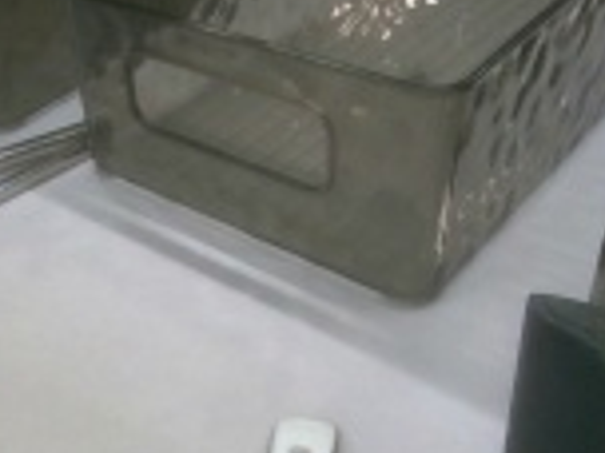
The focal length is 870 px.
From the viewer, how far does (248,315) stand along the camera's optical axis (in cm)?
27.7

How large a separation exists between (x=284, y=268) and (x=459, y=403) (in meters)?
0.08

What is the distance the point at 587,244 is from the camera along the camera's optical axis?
12.11 inches

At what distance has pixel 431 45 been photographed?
1.379 feet

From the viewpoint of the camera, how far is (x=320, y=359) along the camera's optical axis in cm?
26.2

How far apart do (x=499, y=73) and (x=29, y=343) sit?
0.16m

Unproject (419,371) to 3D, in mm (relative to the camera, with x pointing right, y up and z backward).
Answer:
(33, -43, -259)

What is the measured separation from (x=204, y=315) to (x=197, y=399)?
0.04 metres

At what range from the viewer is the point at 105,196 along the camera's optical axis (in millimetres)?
329

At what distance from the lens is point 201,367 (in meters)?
0.26

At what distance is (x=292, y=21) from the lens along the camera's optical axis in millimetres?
423

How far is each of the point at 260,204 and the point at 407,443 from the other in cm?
9.9

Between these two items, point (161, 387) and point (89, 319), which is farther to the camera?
point (89, 319)

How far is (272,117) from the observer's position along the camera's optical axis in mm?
280

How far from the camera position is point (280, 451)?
0.22 meters

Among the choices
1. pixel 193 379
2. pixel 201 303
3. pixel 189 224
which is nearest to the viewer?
pixel 193 379

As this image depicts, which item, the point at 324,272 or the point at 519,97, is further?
the point at 324,272

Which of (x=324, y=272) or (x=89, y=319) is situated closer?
(x=89, y=319)

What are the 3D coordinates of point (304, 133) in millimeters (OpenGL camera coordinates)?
(0, 29, -277)

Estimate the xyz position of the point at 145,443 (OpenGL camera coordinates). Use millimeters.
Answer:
(-44, -61, -235)

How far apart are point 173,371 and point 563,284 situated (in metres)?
0.13

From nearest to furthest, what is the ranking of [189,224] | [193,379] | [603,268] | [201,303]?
1. [603,268]
2. [193,379]
3. [201,303]
4. [189,224]

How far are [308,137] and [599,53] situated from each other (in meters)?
0.11
